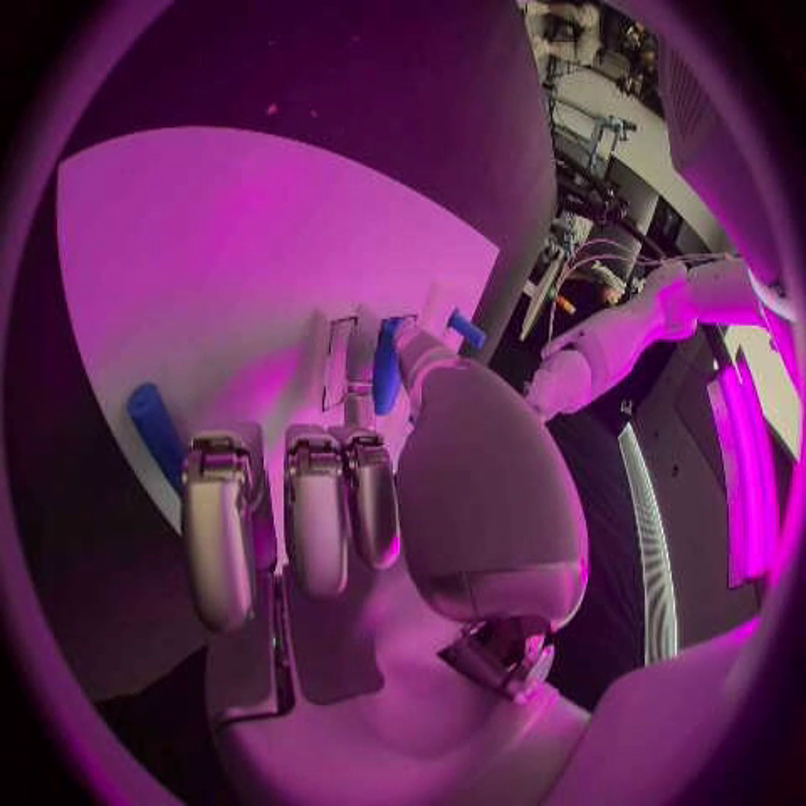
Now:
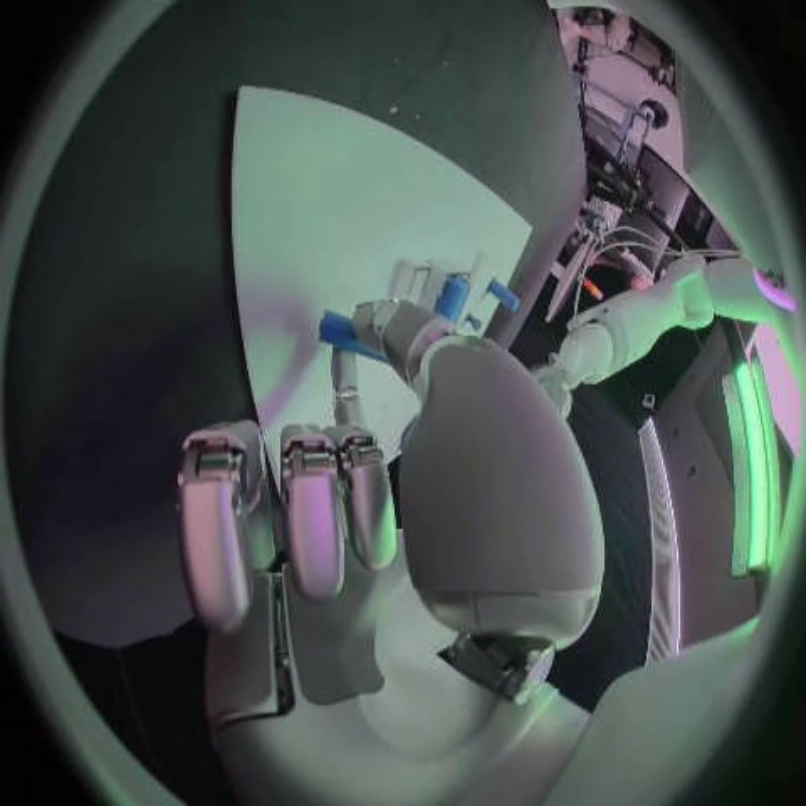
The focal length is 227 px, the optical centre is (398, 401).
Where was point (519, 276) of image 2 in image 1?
[485, 306]
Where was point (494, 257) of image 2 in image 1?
[455, 288]
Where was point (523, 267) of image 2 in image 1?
[489, 295]
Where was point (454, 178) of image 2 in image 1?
[386, 196]
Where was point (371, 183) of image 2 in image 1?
[252, 221]
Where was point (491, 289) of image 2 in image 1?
[452, 325]
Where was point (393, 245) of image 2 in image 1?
[302, 296]
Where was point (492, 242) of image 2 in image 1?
[451, 271]
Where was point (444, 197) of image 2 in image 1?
[373, 222]
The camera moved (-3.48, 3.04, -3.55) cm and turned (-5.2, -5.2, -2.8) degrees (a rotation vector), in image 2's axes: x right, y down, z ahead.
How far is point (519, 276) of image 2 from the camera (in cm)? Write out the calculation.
In image 1: (485, 306)
Lens distortion: too large to triangulate
Estimated depth: about 37.2 cm
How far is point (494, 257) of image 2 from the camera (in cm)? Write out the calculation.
In image 1: (455, 288)
Lens distortion: too large to triangulate
Estimated depth: about 25.7 cm
